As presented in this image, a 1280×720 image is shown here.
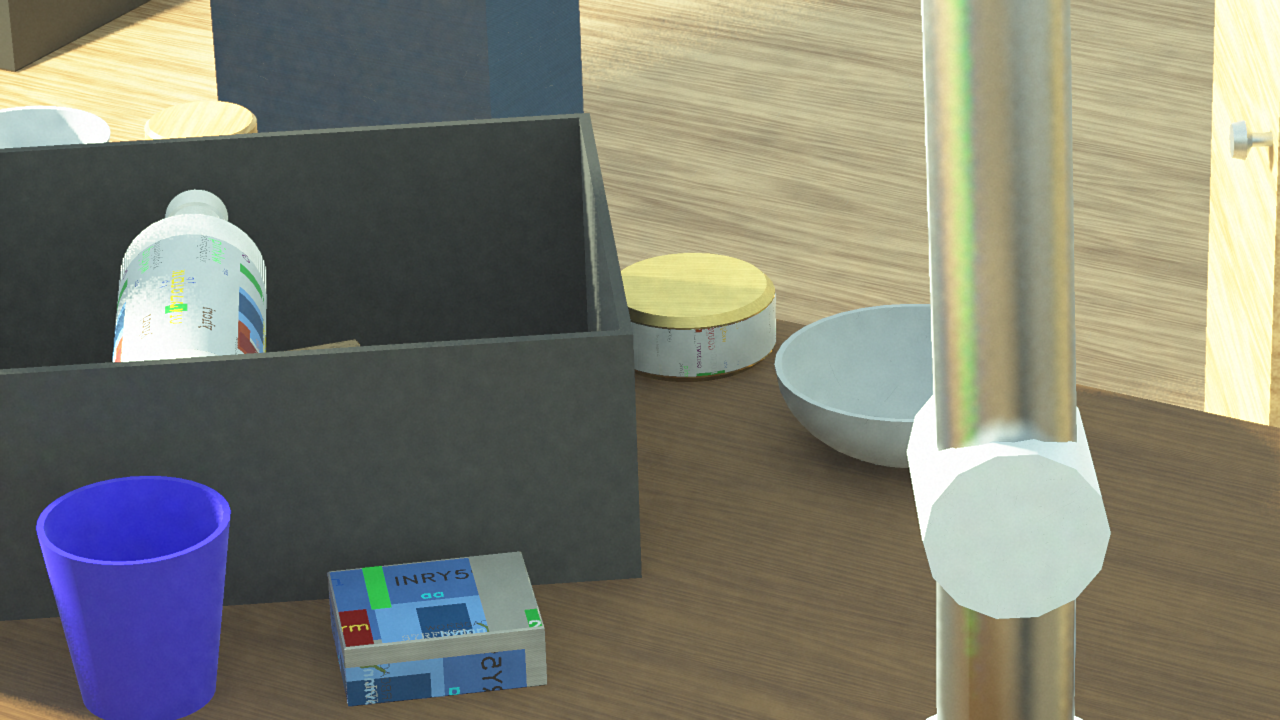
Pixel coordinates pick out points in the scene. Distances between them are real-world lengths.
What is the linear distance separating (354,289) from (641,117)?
2.15 m

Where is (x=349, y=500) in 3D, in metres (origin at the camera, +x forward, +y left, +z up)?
(1.908, 0.128, -0.062)

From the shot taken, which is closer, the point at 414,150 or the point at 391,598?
the point at 391,598

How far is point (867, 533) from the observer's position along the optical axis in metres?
1.97

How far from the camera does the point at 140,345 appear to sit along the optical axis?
1.92 metres

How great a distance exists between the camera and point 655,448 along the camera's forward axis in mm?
2054

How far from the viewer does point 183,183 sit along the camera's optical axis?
6.929 feet

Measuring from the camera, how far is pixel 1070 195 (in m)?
1.61

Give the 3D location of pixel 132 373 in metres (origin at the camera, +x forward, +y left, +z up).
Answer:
(1.873, 0.219, -0.006)

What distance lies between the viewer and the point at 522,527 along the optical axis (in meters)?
1.92

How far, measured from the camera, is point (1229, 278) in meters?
3.25

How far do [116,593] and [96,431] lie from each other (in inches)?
4.45

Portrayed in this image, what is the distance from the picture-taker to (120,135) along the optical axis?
4.28m

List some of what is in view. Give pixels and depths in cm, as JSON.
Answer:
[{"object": "box", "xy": [436, 628], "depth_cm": 184.0}]

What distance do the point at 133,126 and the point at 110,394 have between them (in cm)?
245.2

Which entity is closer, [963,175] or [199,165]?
[963,175]

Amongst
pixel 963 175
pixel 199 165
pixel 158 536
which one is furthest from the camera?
pixel 199 165

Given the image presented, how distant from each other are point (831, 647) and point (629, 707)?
0.10 meters
